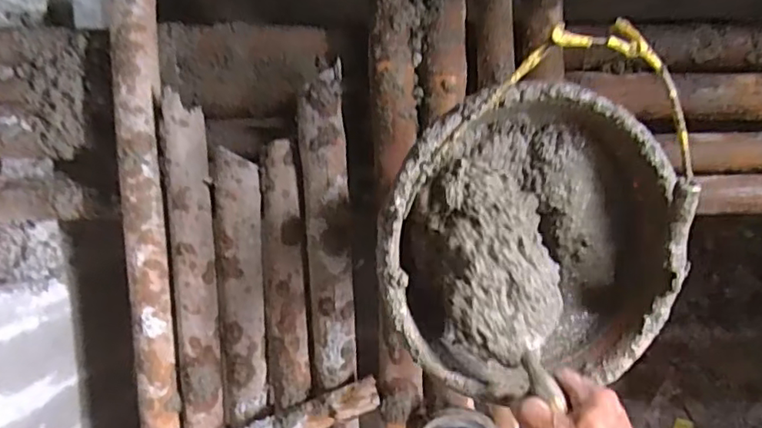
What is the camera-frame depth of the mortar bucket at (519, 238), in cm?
52.3
